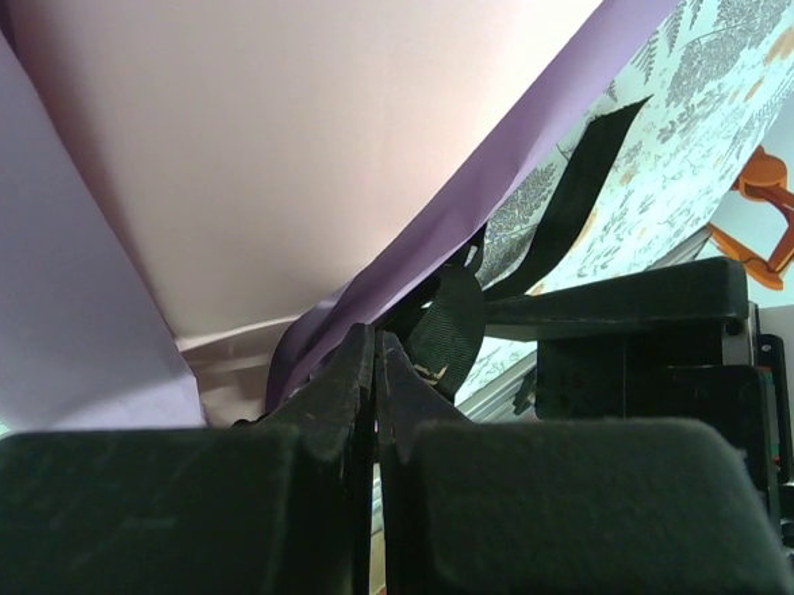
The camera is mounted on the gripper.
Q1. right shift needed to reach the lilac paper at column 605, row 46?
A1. yes

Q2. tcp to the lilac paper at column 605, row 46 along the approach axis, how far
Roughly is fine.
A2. 0.08 meters

